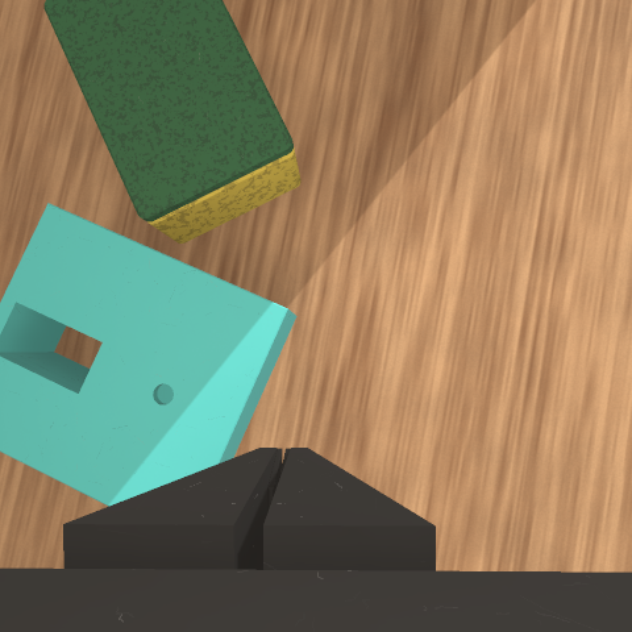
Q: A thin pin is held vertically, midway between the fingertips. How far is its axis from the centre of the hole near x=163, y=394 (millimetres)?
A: 49
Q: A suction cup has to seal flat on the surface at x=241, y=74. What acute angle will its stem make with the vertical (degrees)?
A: 0
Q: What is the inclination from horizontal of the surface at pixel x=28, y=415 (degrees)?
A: 0
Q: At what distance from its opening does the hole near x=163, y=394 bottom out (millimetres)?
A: 4
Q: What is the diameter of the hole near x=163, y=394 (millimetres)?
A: 8
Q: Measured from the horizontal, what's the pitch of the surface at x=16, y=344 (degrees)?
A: 90
